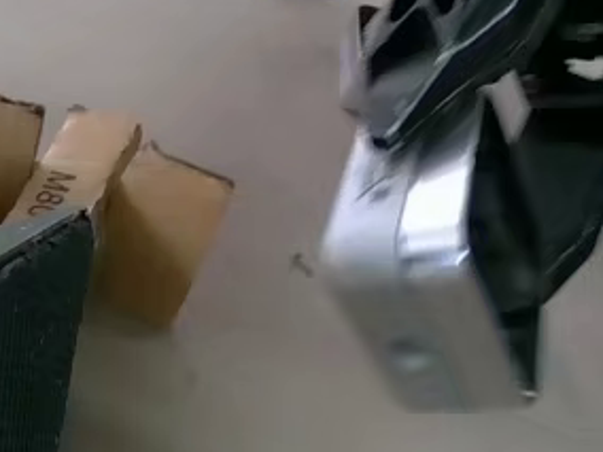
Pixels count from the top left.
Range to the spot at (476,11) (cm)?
Looks like 12.9 cm.
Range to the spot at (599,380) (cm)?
Looks like 25.0 cm.
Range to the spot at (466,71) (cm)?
Looks like 12.8 cm.
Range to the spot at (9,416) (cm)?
Looks like 7.6 cm.
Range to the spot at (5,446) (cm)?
Looks like 7.5 cm.
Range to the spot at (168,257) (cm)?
Looks like 19.6 cm.
